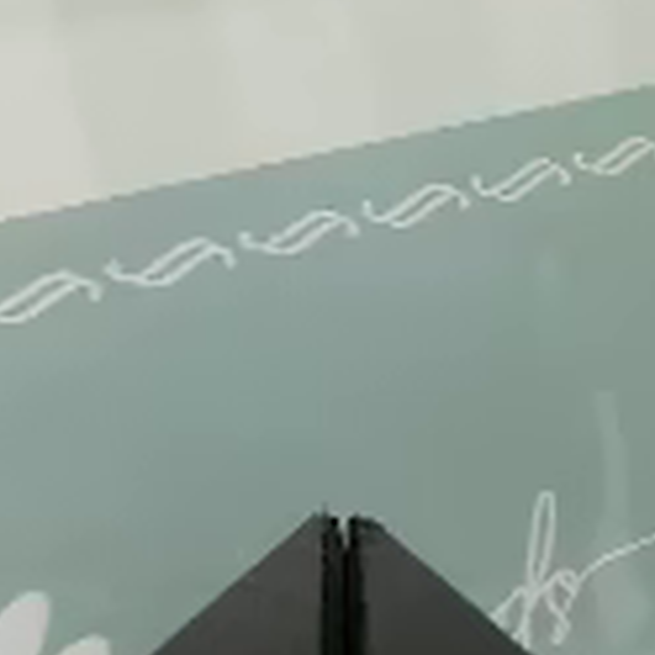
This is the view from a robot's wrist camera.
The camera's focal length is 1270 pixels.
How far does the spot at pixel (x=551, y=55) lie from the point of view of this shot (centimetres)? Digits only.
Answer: 35.1
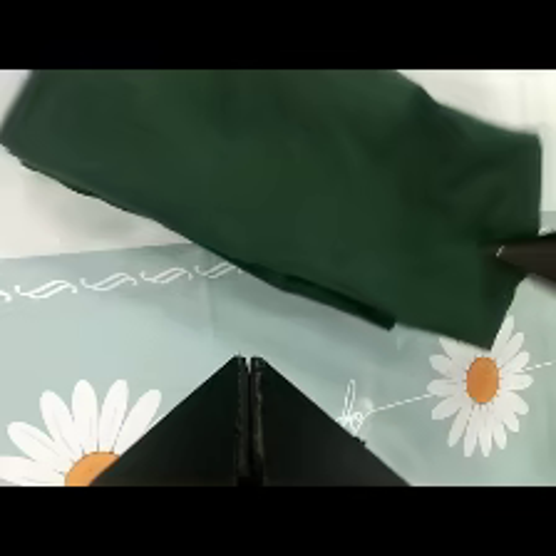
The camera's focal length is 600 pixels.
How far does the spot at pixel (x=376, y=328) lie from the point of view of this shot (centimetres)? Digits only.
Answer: 42.5
